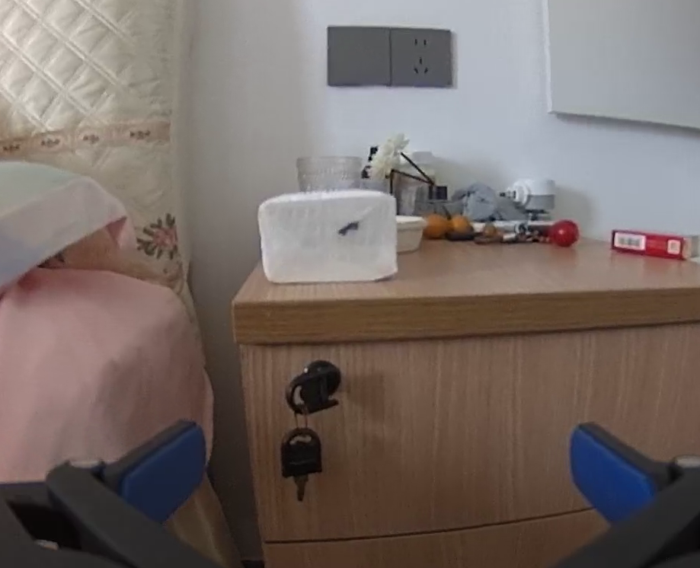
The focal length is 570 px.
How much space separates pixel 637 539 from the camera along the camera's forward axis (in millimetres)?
66

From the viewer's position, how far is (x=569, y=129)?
756mm

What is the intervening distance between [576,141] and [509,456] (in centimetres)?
56.8

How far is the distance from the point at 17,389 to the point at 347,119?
1.882 feet

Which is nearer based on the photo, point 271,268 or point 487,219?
point 271,268

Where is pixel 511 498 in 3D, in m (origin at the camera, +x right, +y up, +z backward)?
(0.110, -0.148, -0.357)

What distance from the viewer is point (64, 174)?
44.1 centimetres

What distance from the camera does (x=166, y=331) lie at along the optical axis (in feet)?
1.641

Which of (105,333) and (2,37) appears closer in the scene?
(105,333)

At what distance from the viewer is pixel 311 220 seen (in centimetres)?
36.0

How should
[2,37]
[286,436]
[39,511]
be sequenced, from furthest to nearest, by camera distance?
[2,37] > [286,436] > [39,511]

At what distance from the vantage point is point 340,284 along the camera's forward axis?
1.186ft

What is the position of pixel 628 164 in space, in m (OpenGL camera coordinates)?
(0.420, 0.186, -0.769)

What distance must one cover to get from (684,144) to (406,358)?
71.2 cm

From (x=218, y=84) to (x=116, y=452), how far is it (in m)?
0.539

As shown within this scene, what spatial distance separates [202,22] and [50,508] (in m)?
0.754

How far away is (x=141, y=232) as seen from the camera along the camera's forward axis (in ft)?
2.027

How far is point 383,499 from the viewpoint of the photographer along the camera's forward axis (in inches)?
13.75

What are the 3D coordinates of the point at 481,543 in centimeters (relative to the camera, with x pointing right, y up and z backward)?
(9.0, -18.3, -36.0)

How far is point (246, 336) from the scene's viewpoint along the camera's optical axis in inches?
12.47

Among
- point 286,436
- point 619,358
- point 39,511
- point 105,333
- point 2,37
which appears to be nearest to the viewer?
point 39,511

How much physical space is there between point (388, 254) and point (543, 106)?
0.516 m
